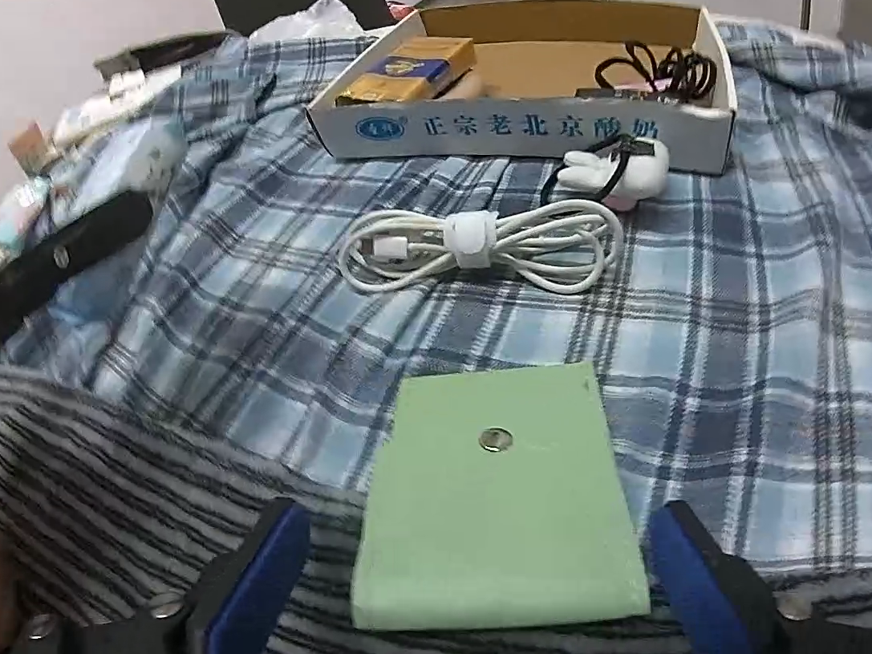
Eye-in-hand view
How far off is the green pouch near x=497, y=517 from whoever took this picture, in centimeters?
12.0 cm
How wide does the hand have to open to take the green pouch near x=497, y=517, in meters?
0.068 m
